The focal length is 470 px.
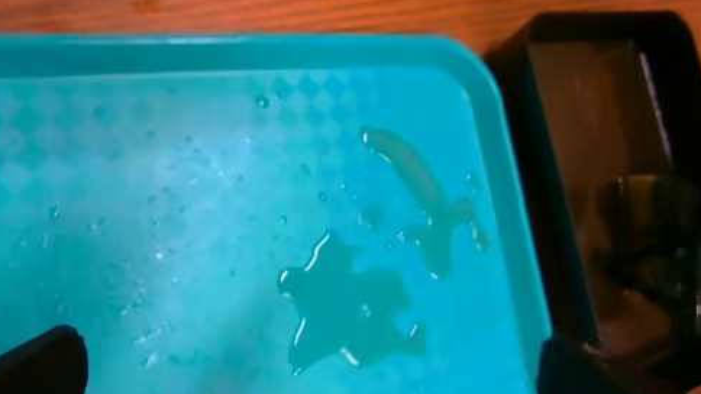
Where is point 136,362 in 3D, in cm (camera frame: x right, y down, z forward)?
(-10.2, 8.0, 21.9)

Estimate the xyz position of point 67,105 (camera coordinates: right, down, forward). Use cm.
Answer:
(-14.1, -4.6, 22.1)

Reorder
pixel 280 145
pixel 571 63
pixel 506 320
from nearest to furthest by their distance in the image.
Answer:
pixel 280 145 → pixel 506 320 → pixel 571 63

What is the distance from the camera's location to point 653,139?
417mm

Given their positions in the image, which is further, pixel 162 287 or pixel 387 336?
pixel 387 336

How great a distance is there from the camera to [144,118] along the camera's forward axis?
23.7 centimetres

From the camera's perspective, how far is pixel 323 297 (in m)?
0.267

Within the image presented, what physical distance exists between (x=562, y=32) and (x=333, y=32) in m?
0.183

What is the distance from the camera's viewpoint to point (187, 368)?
229 millimetres

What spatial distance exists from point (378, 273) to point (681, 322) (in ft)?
0.619

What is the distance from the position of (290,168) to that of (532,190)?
0.172 metres

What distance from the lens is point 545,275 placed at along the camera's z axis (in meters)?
0.330

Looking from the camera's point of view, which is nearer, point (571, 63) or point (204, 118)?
point (204, 118)

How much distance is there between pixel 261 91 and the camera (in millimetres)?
268

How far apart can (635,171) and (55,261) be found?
1.376ft

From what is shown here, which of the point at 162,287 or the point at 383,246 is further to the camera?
the point at 383,246

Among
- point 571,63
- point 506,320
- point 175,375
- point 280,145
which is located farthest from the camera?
point 571,63

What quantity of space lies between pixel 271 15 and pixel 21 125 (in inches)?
5.94

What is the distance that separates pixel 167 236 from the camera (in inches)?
9.22

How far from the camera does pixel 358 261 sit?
27.9cm

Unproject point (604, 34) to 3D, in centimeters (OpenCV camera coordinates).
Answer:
(20.3, -13.1, 38.9)

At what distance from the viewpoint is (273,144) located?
0.876ft

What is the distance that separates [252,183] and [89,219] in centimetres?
8.5
